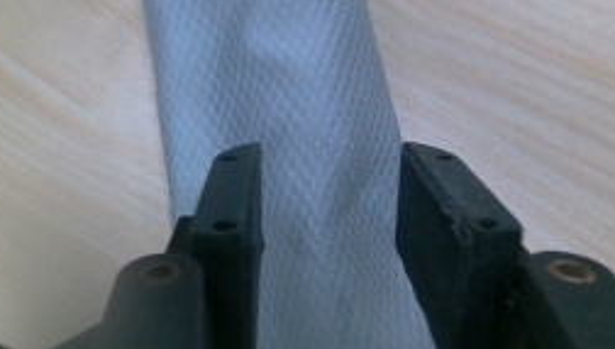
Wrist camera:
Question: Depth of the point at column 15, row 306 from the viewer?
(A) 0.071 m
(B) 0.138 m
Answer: B

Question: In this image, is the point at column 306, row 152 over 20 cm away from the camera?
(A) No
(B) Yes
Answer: A

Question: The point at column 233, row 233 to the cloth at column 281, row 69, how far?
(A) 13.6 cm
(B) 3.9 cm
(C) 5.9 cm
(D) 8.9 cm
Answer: C

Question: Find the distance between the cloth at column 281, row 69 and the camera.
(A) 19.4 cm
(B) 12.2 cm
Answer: B

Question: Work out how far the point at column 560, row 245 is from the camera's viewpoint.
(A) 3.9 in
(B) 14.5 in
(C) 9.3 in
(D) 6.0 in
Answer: D

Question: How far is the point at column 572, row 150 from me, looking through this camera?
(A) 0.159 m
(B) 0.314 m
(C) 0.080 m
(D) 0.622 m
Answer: A

